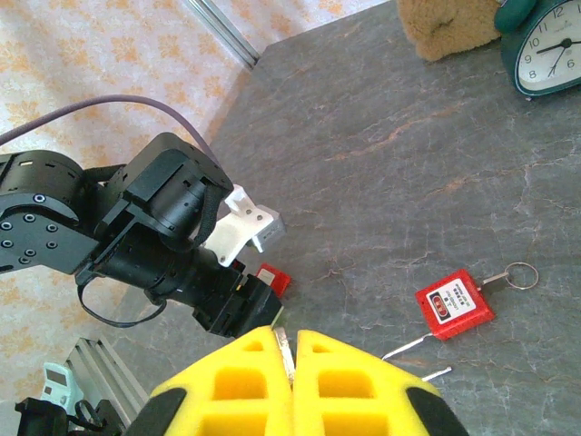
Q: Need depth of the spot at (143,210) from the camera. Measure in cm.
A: 26.0 cm
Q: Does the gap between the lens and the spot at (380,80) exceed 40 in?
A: no
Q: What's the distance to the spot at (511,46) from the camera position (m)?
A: 0.303 m
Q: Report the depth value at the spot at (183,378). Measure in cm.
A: 6.7 cm
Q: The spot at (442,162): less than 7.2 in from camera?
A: no
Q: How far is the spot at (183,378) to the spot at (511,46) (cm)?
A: 36.1 cm
